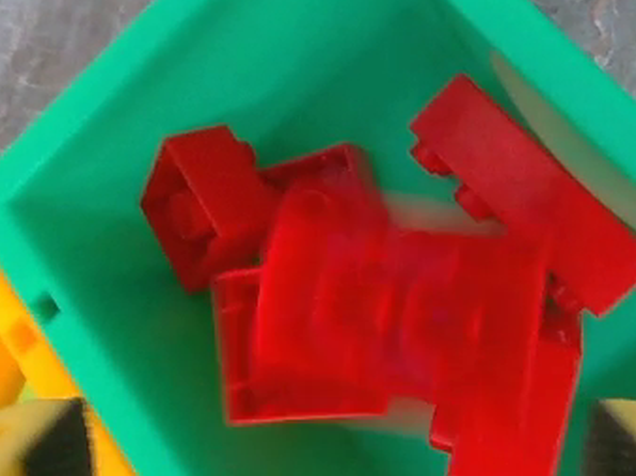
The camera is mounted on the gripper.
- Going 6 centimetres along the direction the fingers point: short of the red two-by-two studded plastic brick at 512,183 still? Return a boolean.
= true
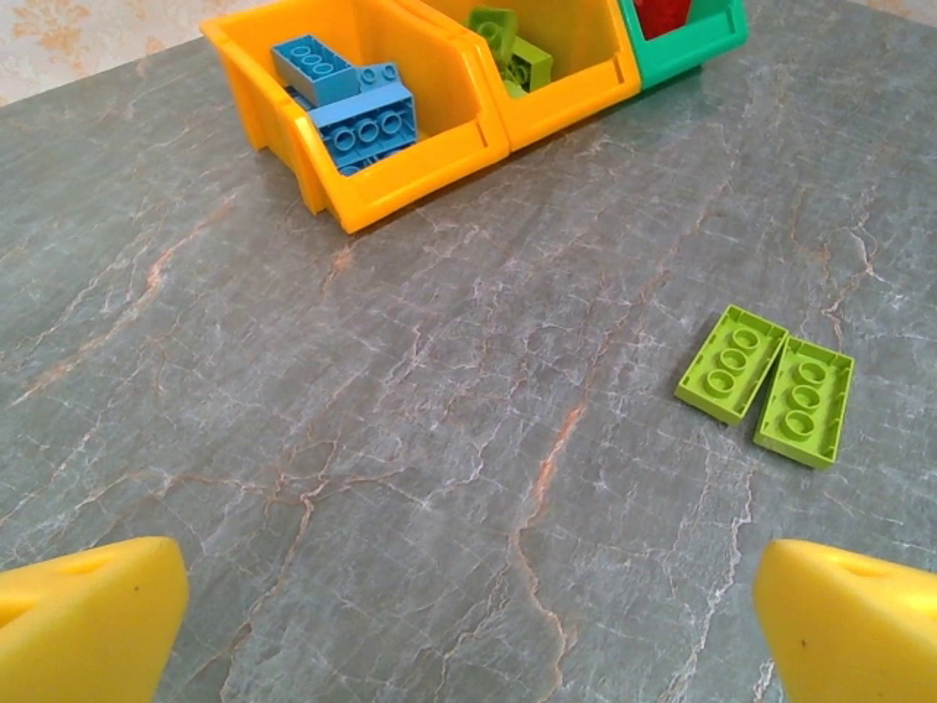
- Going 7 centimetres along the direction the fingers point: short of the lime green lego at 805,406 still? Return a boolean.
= true
